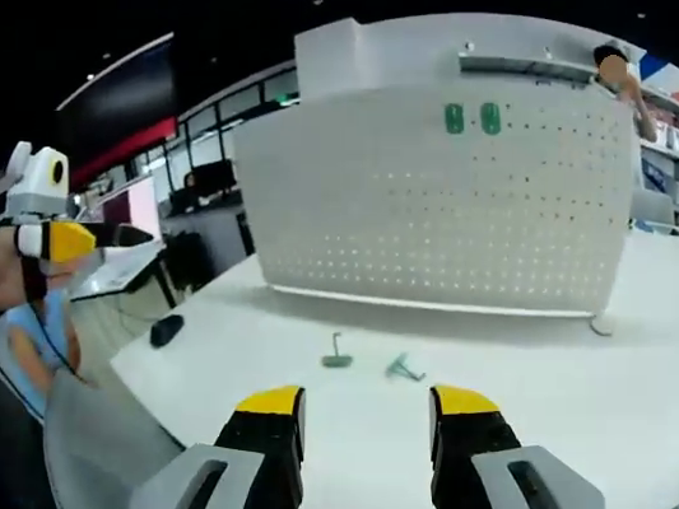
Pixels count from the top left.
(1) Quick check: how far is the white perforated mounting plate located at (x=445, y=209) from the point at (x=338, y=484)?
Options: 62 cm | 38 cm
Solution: 38 cm
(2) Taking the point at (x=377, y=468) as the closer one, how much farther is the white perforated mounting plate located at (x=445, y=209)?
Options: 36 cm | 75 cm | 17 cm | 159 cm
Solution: 17 cm
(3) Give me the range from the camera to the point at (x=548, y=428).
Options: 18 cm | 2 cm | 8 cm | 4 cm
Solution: 18 cm
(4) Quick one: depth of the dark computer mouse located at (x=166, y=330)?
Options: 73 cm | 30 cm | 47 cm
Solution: 47 cm
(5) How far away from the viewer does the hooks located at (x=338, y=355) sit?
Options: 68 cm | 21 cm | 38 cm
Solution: 38 cm
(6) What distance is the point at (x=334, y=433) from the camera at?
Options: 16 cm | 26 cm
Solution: 26 cm
